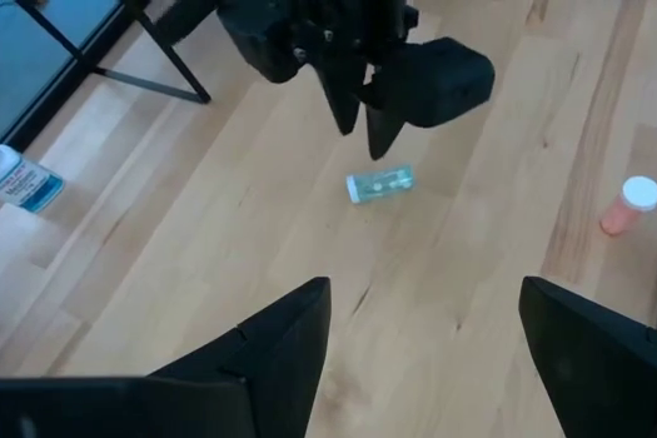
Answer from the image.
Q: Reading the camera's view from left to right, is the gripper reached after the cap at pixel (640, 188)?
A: no
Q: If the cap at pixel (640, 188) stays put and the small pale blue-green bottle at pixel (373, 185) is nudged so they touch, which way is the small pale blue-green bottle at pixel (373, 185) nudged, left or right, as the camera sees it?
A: right
